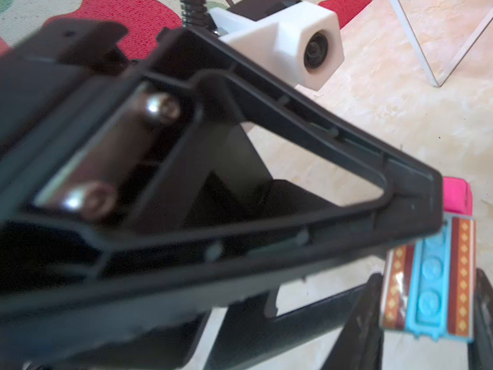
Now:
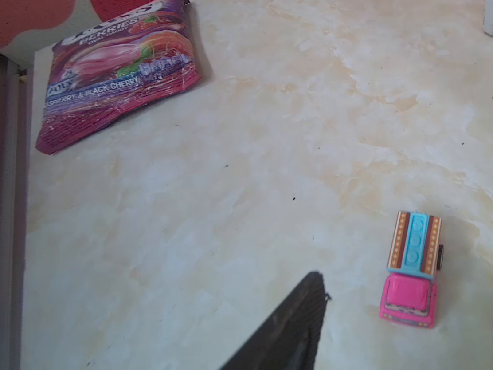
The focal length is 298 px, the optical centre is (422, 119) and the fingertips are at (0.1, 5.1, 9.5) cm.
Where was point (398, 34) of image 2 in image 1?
[369, 111]
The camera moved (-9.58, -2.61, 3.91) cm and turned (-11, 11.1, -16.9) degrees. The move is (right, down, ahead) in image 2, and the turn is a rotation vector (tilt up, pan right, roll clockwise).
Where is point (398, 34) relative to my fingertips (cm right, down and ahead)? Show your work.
In image 1: (369, 111)
Lens distortion: small
Corrected for the turn = (369, 111) rotated by (11, -11.1, 16.9) degrees = (319, 26)
Parallax in x = 319 - 398 = -79 px
Pixels from centre = 319 - 422 = -103 px
Depth = (focal length * move right - pixels from centre * move ahead) / parallax = (298 * (-9.58) - (-103) * 3.91) / (-79) = (-2854.84 - (-402.73)) / (-79) = -2452.11 / (-79) = 31.0 cm
Right of the camera: about -2.5 cm
Down from the camera: about -8.2 cm
Offset = (right, down, depth) - fingertips = (-2.5, -8.2, 31.0) - (0.1, 5.1, 9.5) = (-2.6, -13.3, 21.5) cm
If I closed now, would that point be between the fingertips? no
